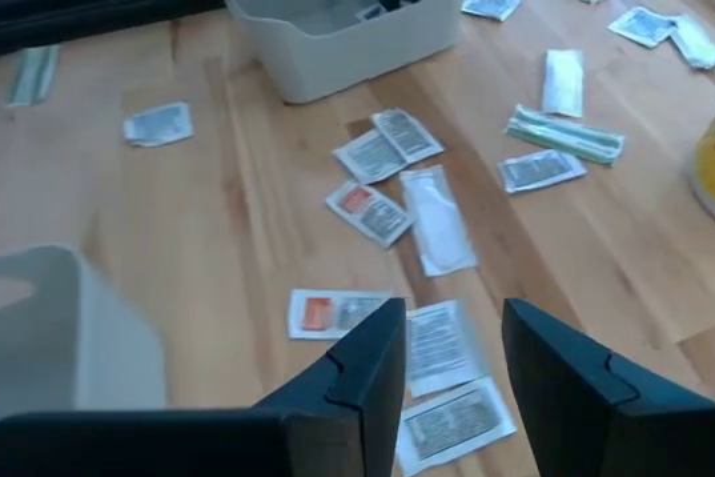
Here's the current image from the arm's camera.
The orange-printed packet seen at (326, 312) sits 26.7 cm from the camera.
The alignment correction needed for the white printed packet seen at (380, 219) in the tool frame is 3.8 cm left and 3.7 cm down.
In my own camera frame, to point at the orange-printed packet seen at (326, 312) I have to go down.
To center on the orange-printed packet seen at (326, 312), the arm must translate left.
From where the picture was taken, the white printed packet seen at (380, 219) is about 30.1 cm away.
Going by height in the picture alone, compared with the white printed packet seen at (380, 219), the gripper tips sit lower.
